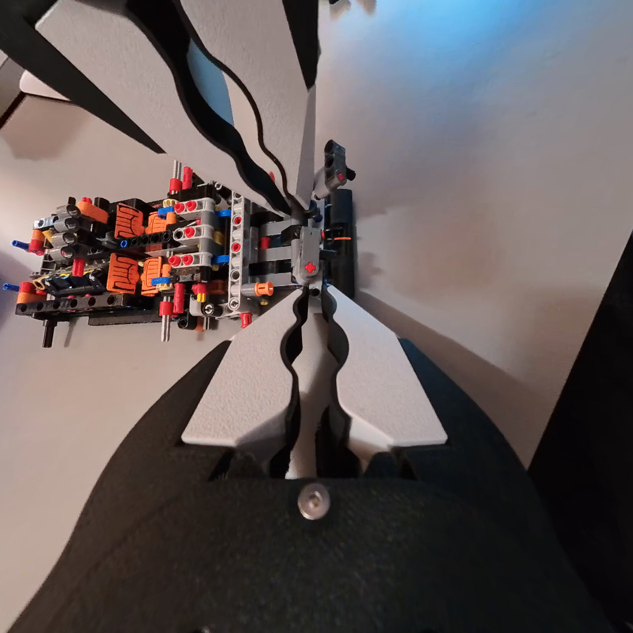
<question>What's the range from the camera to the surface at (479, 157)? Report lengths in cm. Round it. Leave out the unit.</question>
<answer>16</answer>
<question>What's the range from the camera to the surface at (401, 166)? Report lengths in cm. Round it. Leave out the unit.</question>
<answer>17</answer>
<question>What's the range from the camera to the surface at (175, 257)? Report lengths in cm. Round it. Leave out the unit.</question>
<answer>15</answer>
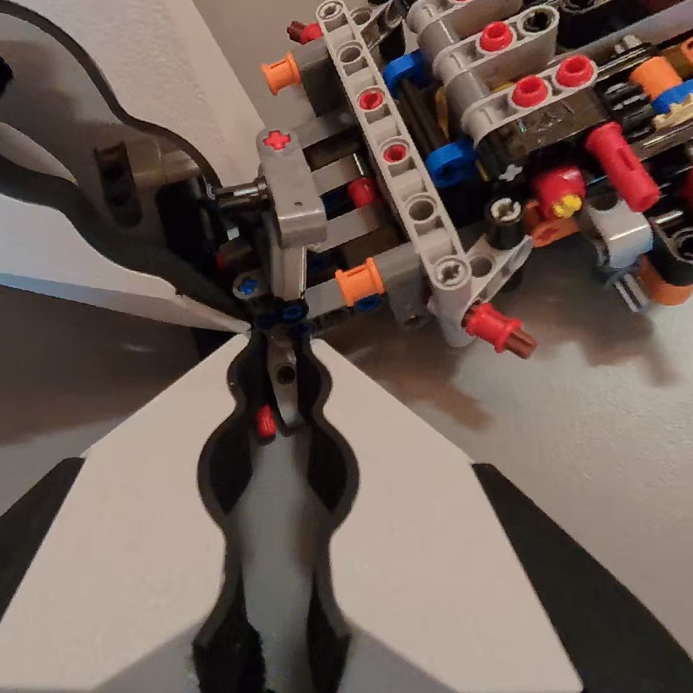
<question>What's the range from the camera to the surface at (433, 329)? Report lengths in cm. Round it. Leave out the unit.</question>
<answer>15</answer>
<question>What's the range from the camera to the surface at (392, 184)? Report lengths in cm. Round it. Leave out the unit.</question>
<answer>13</answer>
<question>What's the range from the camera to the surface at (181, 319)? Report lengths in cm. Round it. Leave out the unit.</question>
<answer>14</answer>
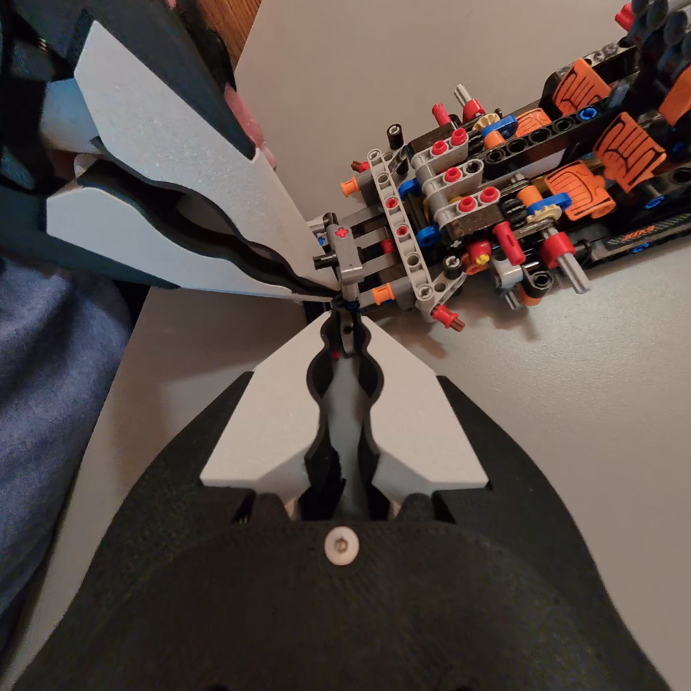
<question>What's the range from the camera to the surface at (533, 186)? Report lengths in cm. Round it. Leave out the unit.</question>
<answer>11</answer>
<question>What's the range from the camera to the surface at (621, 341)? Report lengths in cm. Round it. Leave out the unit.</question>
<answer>12</answer>
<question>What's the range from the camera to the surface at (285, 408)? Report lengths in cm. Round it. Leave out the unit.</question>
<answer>8</answer>
